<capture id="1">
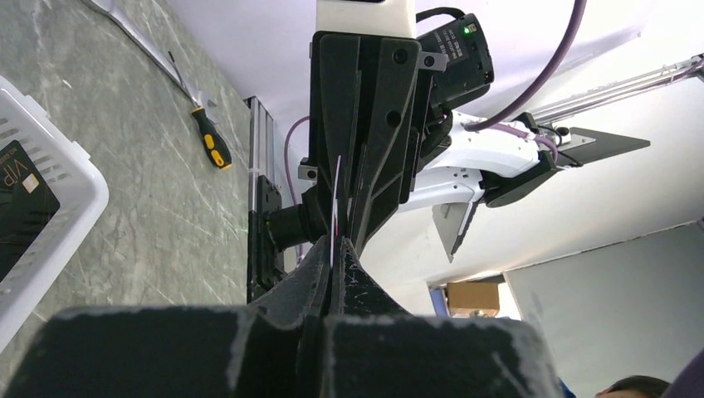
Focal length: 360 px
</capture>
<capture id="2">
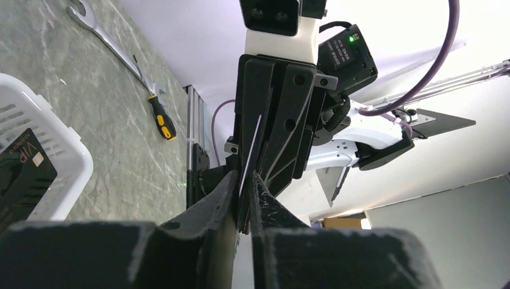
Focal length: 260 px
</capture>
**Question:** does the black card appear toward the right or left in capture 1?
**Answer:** Left

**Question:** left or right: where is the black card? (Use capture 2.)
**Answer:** Left

